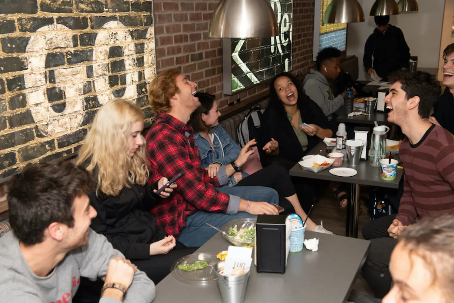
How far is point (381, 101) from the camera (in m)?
4.52
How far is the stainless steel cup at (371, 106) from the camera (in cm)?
441.0
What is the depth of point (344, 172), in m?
2.91
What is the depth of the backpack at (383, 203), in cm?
327.7
